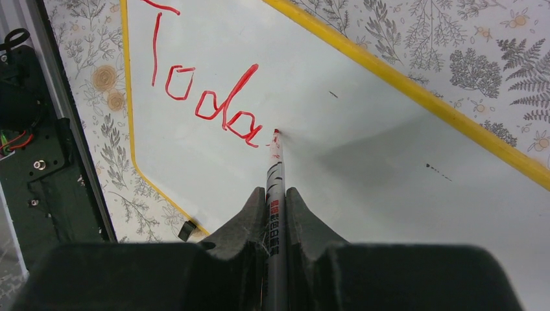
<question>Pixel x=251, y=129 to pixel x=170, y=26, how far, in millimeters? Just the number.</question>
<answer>92</answer>
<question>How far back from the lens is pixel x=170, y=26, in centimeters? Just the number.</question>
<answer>19.8</answer>
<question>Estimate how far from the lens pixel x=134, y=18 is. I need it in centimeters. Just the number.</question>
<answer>21.0</answer>
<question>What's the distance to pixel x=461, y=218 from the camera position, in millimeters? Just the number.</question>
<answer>162</answer>
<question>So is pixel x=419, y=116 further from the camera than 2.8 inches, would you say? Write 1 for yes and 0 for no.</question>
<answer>1</answer>
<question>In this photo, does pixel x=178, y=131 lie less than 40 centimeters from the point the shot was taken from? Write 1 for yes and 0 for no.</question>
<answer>1</answer>
